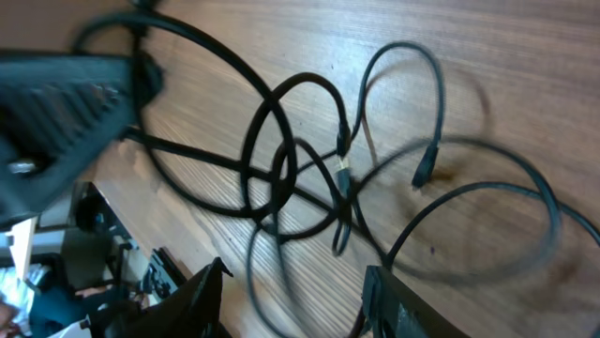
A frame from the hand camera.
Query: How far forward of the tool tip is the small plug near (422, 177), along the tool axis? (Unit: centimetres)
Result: About 19.5 cm, forward only.
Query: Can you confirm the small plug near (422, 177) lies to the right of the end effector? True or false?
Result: True.
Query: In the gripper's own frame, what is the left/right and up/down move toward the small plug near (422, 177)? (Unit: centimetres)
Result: The gripper should go 12.1 cm right and 6.0 cm down.
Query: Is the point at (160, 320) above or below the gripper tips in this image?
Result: In the image, the point at (160, 320) is below the gripper tips.
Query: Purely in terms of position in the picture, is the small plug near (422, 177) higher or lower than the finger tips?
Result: In the picture, the small plug near (422, 177) appears higher than the finger tips.
